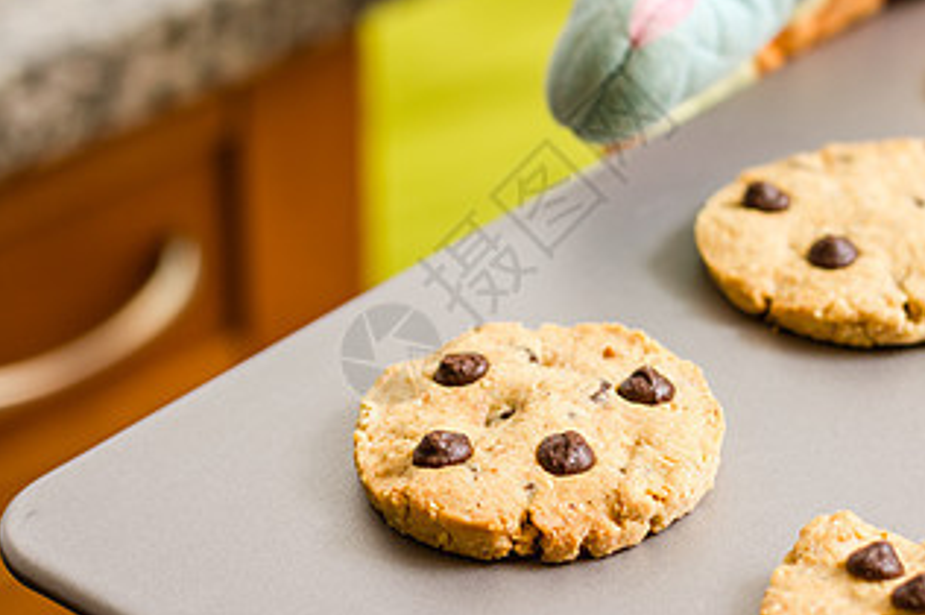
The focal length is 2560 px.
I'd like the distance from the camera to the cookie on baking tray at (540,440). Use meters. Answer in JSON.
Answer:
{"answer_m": 0.520}
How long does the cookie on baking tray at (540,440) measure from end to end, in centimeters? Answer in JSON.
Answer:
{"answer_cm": 7.4}
